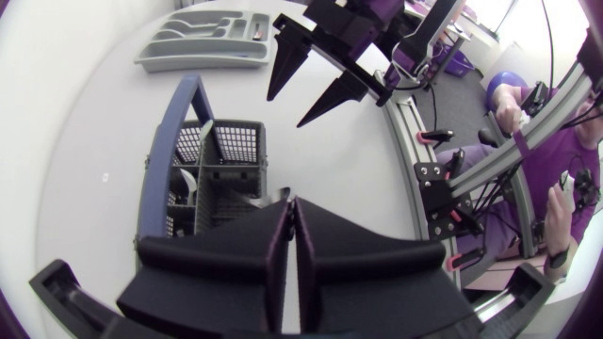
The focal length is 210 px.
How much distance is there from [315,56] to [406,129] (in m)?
0.32

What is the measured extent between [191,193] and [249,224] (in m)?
0.19

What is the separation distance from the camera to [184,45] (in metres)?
0.47

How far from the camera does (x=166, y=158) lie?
0.13 meters

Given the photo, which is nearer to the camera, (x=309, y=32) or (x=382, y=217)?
(x=309, y=32)

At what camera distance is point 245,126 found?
27.3cm

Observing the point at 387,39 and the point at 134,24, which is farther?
the point at 387,39

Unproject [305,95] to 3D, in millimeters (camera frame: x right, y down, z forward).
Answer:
(29, -130, 466)

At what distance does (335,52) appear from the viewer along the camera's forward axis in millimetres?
198

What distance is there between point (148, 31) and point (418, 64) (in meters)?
0.86

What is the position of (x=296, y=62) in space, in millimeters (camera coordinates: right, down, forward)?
(4, -103, 226)

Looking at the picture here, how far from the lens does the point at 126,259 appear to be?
0.816ft

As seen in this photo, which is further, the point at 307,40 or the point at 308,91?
the point at 308,91

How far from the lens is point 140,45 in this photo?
511mm

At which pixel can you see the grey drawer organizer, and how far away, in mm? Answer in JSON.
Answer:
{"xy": [203, 39], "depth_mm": 461}

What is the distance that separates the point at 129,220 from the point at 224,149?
0.22m

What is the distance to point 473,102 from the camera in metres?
1.93

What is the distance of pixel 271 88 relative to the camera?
0.812 ft
